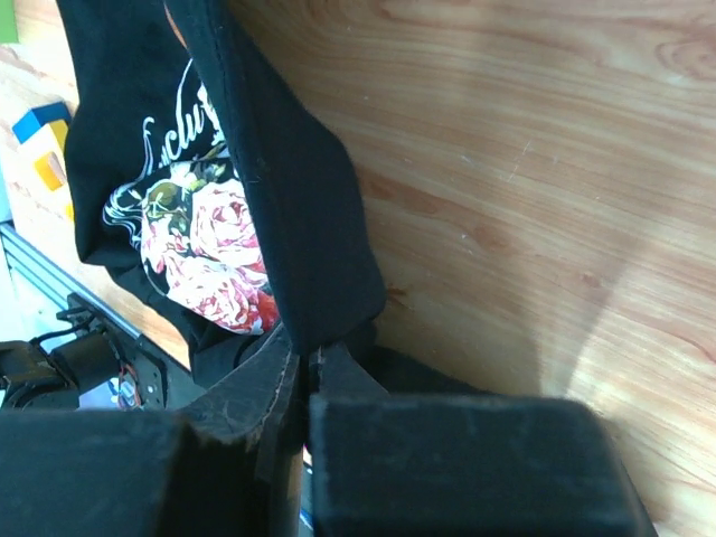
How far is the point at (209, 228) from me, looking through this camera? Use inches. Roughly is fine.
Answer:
Close to 11 in.
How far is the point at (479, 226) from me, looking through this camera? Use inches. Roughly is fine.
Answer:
Close to 10 in.
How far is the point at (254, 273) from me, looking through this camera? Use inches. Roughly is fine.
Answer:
Close to 12 in.
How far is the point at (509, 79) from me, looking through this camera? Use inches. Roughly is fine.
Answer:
Close to 9 in.
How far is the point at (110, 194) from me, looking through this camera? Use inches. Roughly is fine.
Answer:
Close to 15 in.
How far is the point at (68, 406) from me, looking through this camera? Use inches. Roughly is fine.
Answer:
Close to 19 in.
